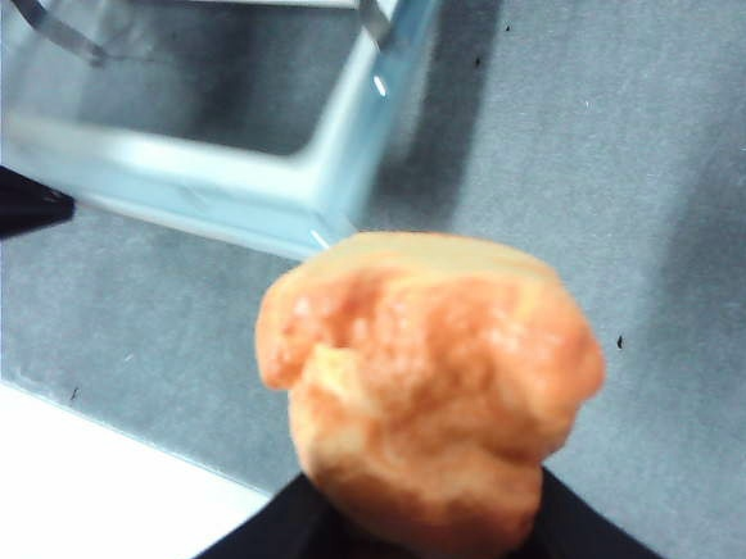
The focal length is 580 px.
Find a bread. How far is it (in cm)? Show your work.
Pixel: (430, 398)
Opposite edges: (262, 303), (559, 448)
Apparent size = sqrt((559 - 262)^2 + (448 - 303)^2) = 331 px
Real size: about 4.6 cm
Depth = focal length * real size / apparent size = 580 * 4.6 / 331 = 8.1 cm
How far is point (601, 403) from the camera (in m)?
0.268
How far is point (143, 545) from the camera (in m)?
0.356
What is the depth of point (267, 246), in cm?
34.4
